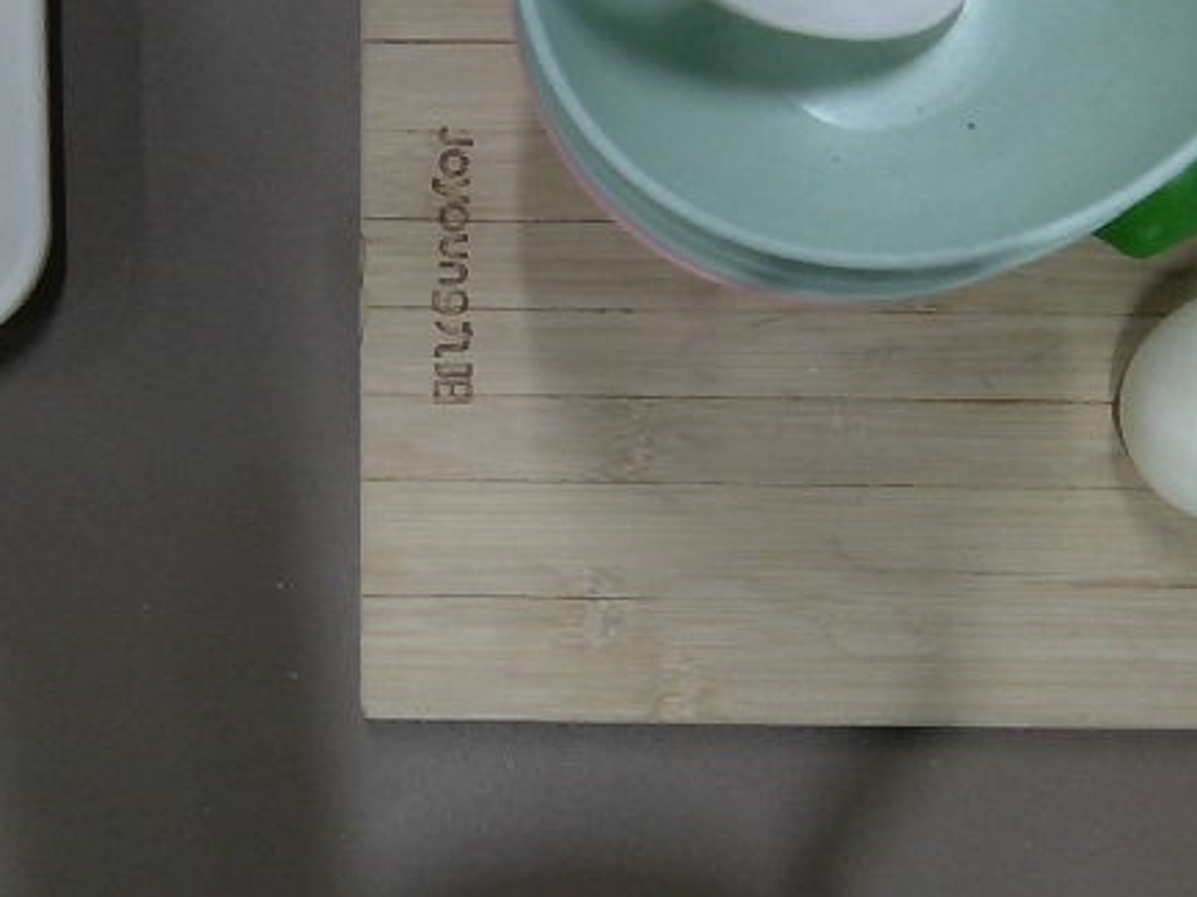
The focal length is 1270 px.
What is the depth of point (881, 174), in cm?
26.0
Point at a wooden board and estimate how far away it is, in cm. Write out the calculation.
Location: (675, 554)
Opposite edges: (361, 313), (1165, 313)
Size in pixels = 1165 - 361 = 804 px
Physical size ~ 20.7 cm
Depth = focal length * physical size / size in pixels = 1270 * 20.7 / 804 = 32.7 cm
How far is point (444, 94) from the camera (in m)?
0.33
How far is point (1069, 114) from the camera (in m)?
0.24
